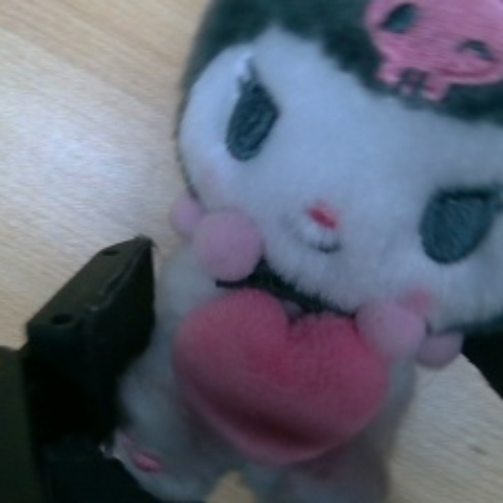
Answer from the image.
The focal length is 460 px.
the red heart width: 2 cm
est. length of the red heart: 3 cm
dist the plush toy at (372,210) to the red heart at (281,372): 2 cm
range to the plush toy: 5 cm
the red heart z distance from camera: 5 cm
